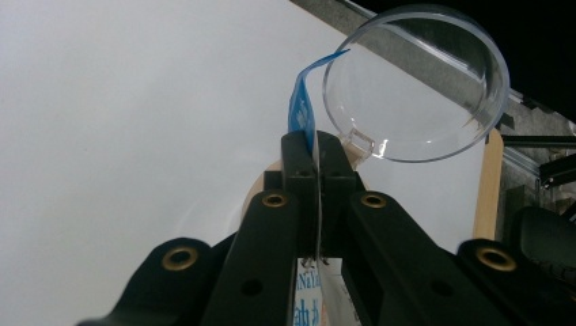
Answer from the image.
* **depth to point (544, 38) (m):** 1.037
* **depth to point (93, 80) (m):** 0.249
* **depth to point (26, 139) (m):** 0.219
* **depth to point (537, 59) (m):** 1.122
